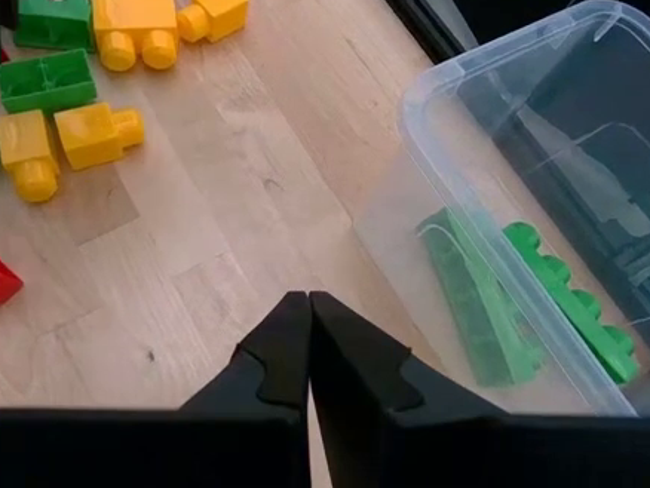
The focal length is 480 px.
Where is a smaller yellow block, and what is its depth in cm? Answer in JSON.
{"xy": [100, 131], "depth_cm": 33.3}
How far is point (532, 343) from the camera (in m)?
0.239
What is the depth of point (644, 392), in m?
0.333
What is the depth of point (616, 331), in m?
0.336
